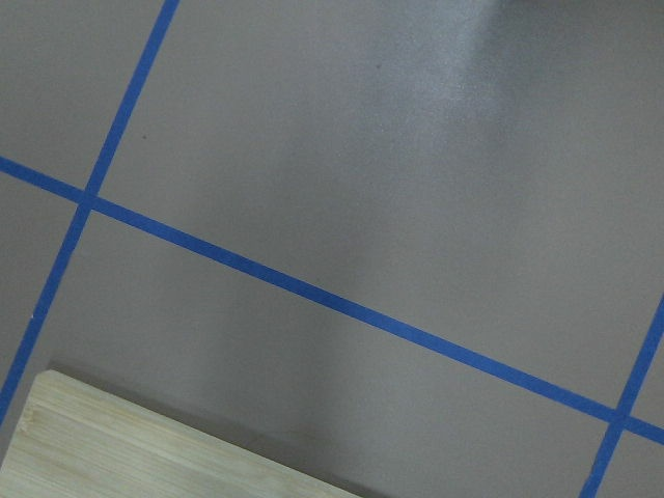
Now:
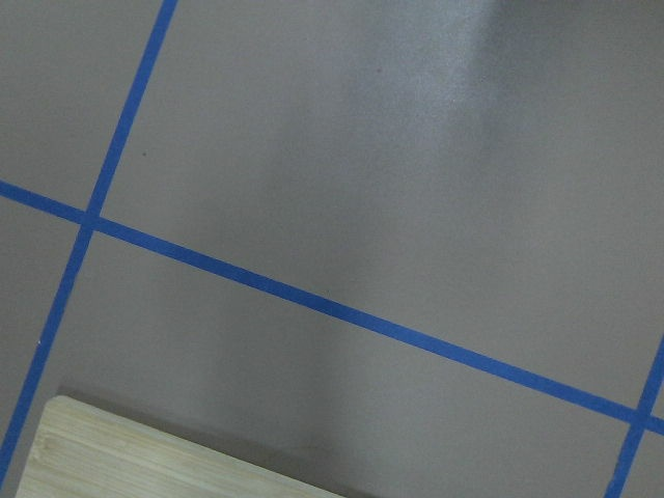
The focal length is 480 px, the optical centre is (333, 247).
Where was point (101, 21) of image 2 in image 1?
out of view
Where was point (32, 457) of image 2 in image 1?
[20, 428]
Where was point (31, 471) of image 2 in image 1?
[18, 443]
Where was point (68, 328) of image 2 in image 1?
[62, 304]
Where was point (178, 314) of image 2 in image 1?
[171, 295]
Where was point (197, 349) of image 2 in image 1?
[187, 330]
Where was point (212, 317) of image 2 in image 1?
[203, 300]
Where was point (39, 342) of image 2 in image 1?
[32, 317]
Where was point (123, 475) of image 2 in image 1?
[109, 451]
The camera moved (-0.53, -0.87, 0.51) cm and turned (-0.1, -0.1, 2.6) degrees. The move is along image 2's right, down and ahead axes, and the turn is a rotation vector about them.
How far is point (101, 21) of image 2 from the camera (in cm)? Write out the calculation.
Match in image 1: out of view, so can't triangulate
Depth by eye ~ 37.9 cm
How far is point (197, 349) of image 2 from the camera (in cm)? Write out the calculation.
Match in image 1: (187, 330)
Lens distortion: small
Without the rotation = (187, 330) rotated by (0.1, 0.1, -2.6) degrees = (192, 336)
Parallax in y = 336 - 349 = -13 px
Pixels from centre = 336 - 247 = 89 px
Depth = (focal length * move down - pixels from centre * move ahead) / parallax = (480 * (-0.87) - 89 * 0.51) / (-13) = (-417.6 - 45.39) / (-13) = -462.99 / (-13) = 35.6 cm
